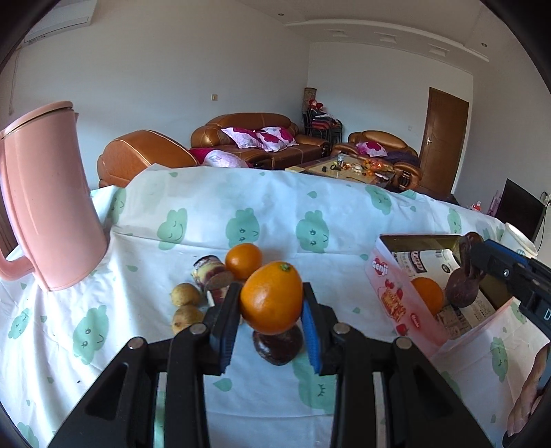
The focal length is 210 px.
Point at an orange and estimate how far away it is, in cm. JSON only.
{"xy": [270, 299], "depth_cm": 9.4}
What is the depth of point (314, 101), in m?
3.59
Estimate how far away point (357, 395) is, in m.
0.04
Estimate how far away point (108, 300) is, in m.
0.16
